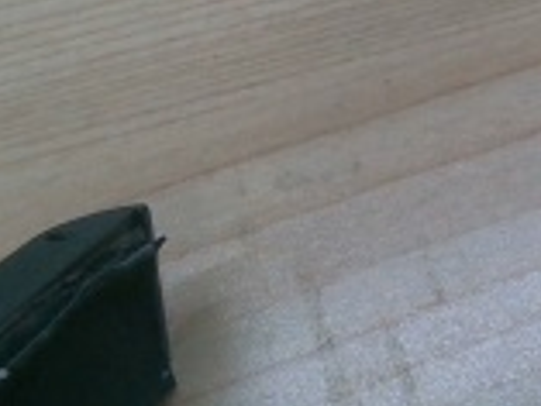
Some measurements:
Prompt: Estimate the distance from the camera to the spot at <229, 49>.
Response: 12.5cm

Prompt: Range to the spot at <532, 390>?
Response: 9.2cm

Prompt: Give the depth of the spot at <211, 91> relative to the camera.
Response: 12.2cm

Prompt: Distance of the spot at <322, 359> from the lens?
Response: 10.0cm

Prompt: Quick one: depth of the spot at <129, 280>?
Response: 8.2cm

